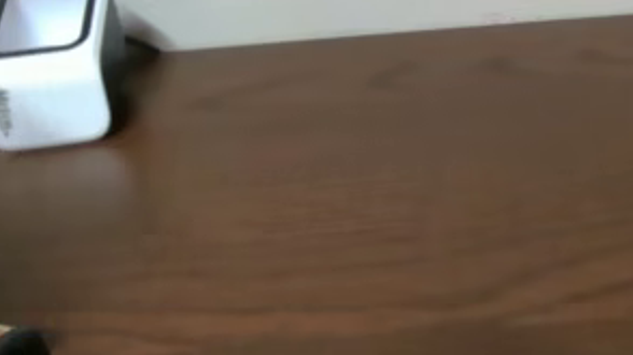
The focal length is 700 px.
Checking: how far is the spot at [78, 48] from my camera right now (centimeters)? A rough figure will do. 48
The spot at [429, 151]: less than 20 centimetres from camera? Nope
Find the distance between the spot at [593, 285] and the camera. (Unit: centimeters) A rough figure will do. 32
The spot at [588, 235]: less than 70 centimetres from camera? Yep
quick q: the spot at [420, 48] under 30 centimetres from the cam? Nope
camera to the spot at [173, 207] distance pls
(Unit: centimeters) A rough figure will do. 42
